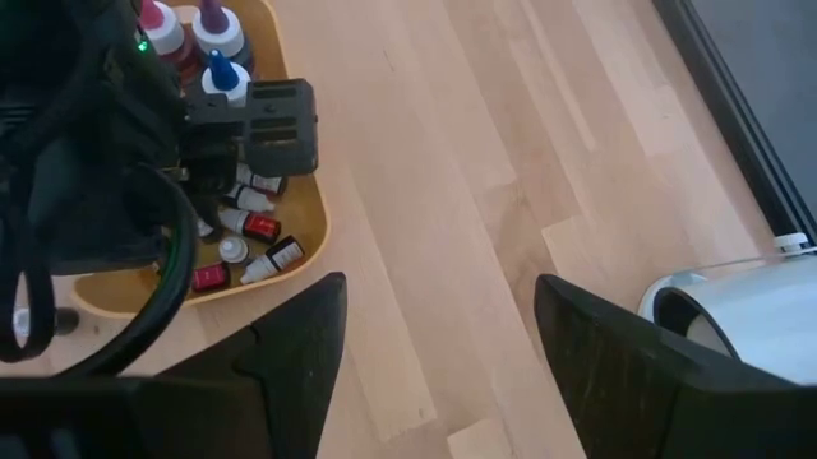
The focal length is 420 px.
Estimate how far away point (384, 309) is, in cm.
32.6
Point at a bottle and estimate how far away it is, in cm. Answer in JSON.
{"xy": [285, 253], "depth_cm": 30.1}
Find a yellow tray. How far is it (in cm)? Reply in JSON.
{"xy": [109, 293], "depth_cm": 23.9}
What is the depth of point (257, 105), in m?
0.21
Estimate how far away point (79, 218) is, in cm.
14.4
